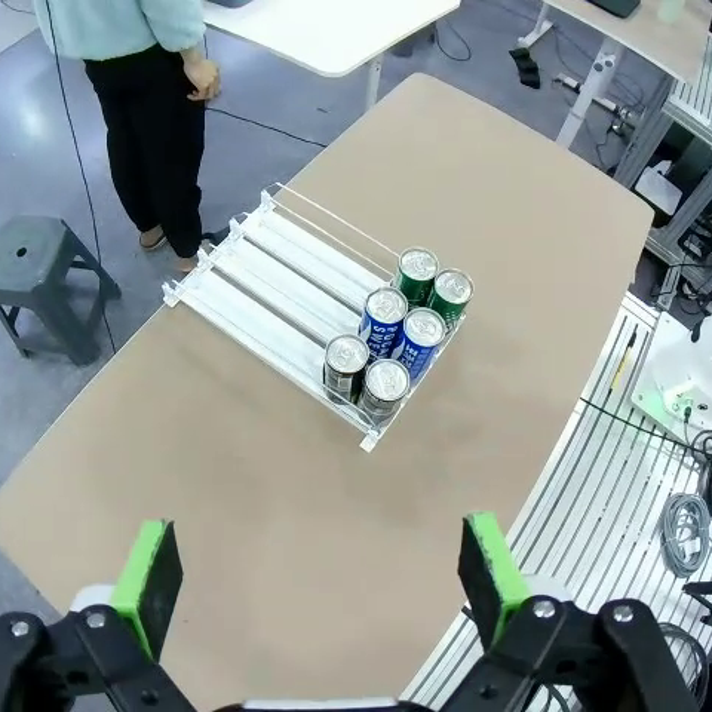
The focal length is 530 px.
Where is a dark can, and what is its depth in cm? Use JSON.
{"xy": [346, 352], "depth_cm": 62.5}
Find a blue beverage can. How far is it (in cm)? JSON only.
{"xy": [386, 304], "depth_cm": 63.4}
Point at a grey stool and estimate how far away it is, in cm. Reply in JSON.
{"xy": [33, 252], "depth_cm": 135.9}
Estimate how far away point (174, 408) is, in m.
0.72
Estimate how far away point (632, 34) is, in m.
1.27
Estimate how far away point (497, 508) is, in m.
0.68
